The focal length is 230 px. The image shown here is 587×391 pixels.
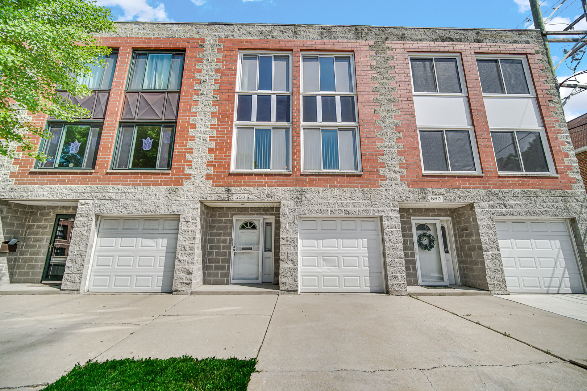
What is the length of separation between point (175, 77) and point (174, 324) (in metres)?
8.05

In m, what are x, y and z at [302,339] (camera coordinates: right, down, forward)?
(0.14, 2.42, 3.94)

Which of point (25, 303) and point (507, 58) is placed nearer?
point (25, 303)

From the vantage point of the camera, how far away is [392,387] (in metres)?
2.68

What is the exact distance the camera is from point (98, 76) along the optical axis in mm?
8414

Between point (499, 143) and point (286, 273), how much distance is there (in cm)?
856

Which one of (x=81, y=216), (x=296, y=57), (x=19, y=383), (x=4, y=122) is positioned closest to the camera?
(x=19, y=383)

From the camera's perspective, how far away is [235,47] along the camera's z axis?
8.62m

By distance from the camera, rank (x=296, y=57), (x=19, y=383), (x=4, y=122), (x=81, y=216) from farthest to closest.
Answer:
(x=296, y=57), (x=81, y=216), (x=4, y=122), (x=19, y=383)

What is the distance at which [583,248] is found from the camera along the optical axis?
7.33m

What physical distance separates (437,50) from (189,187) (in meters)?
10.2

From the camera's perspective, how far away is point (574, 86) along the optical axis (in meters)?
10.5

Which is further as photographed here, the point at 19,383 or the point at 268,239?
the point at 268,239

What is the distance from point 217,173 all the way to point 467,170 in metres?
8.37

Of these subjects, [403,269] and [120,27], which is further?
[120,27]

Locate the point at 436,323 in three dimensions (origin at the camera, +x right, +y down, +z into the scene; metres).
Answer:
(2.84, 2.56, 4.68)

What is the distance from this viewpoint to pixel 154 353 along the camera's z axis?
3428 millimetres

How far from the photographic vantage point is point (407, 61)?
28.3 ft

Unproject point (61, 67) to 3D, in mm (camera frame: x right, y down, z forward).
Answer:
(-6296, -3469, 6348)

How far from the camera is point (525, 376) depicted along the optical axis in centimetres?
292

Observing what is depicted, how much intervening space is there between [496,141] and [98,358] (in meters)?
11.7

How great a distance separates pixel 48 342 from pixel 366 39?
38.5 ft

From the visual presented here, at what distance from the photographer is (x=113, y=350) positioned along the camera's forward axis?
11.5ft
